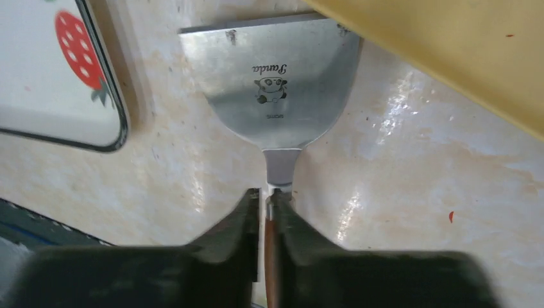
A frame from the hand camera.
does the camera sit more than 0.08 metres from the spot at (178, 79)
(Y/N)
Y
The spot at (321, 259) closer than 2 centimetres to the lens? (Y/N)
N
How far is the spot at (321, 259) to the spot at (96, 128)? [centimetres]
24.6 centimetres
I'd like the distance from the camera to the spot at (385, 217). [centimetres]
18.8 centimetres
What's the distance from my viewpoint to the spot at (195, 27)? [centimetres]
14.1 centimetres
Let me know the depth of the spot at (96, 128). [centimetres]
22.6 centimetres
